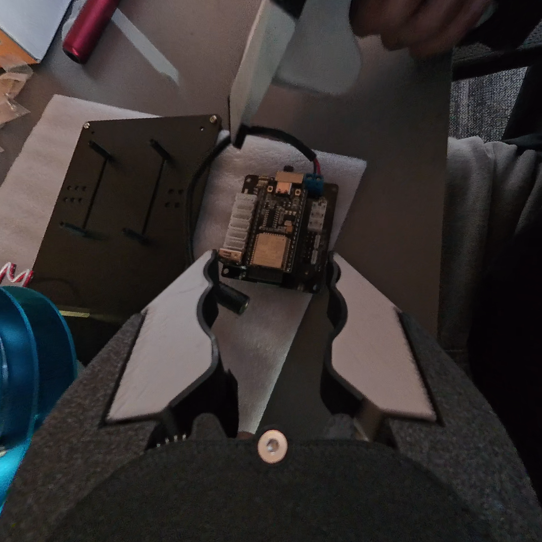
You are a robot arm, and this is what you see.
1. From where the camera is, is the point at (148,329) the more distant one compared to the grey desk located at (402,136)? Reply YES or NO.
NO
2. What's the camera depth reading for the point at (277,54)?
125 millimetres from the camera.
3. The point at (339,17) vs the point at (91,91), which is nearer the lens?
The closer one is the point at (339,17).
